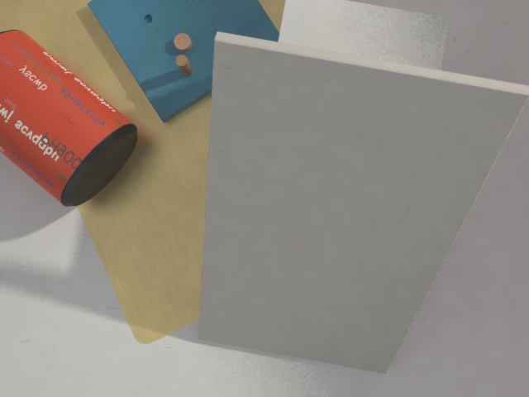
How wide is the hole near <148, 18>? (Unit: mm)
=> 7 mm
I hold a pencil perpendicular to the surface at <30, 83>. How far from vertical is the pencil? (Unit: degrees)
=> 25 deg
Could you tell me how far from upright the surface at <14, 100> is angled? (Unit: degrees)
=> 90 deg
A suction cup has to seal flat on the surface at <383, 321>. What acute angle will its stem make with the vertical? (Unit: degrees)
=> 48 deg
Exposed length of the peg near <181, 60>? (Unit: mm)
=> 30 mm
